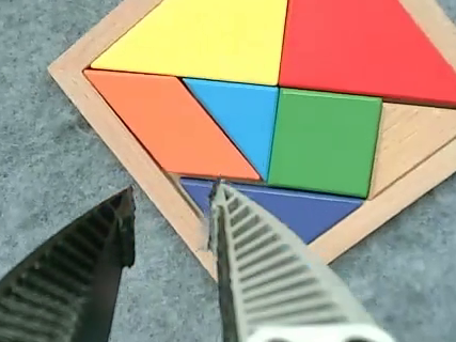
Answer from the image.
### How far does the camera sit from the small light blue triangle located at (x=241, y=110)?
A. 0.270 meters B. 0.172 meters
B. 0.172 meters

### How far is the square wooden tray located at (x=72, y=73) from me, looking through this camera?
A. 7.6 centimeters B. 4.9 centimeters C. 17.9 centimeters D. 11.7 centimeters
C. 17.9 centimeters

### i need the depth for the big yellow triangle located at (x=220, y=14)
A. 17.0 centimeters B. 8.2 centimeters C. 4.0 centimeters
A. 17.0 centimeters

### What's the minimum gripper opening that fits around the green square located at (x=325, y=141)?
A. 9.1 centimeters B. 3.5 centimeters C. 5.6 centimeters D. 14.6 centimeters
B. 3.5 centimeters

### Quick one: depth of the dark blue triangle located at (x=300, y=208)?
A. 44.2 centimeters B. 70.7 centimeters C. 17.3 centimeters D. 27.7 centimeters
C. 17.3 centimeters

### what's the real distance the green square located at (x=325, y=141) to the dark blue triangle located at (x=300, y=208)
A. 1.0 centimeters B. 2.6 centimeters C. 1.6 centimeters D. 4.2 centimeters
B. 2.6 centimeters

